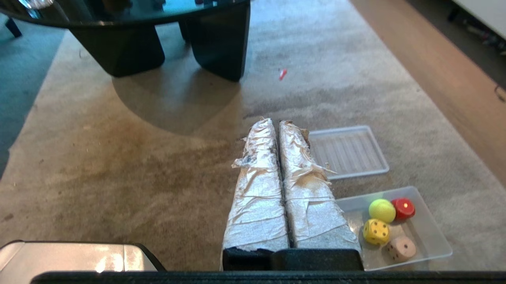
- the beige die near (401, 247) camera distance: 624 millimetres.
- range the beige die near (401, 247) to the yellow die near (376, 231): 65 millimetres.
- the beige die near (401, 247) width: 63 millimetres.
